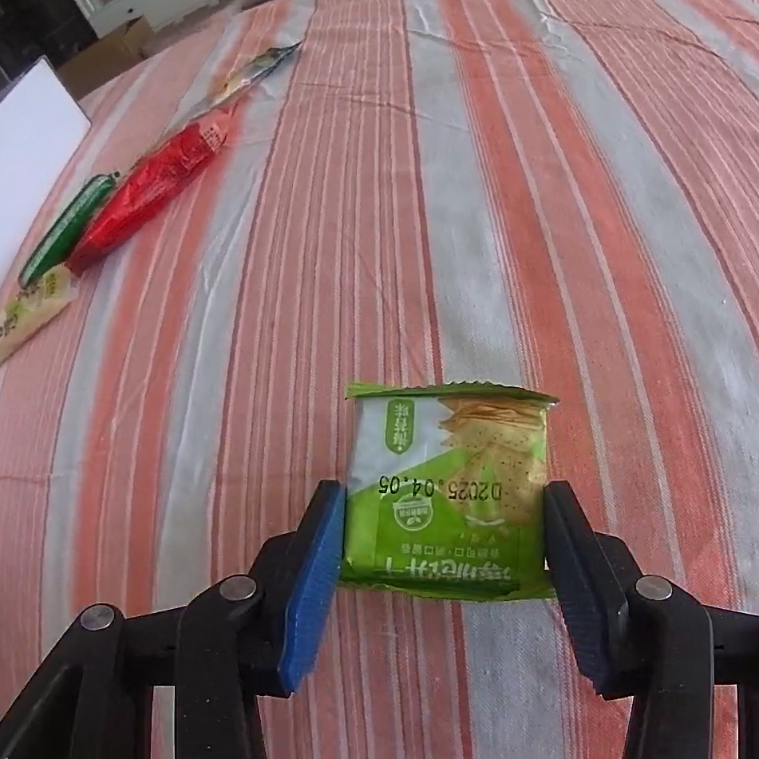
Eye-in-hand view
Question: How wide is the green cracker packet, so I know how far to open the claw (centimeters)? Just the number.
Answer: 4

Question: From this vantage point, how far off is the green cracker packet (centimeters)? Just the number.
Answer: 11

